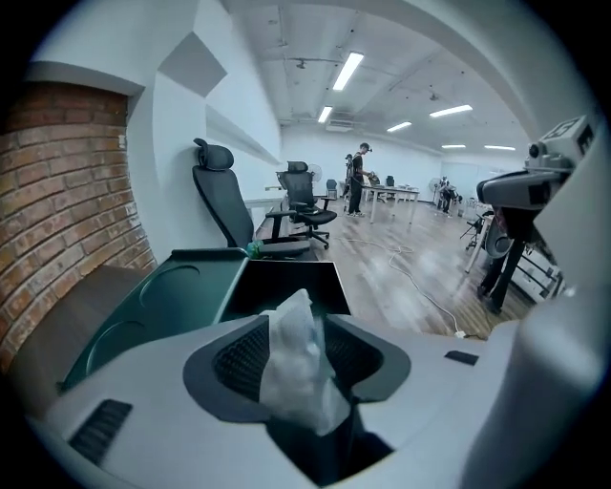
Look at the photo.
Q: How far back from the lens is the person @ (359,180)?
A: 312.2 centimeters
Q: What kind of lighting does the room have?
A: Bright ceiling strip lights
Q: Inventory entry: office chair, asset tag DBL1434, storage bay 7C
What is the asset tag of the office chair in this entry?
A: DBL1434
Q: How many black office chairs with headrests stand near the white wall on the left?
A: Two
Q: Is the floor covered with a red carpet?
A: No, the floor looks like wood planks.
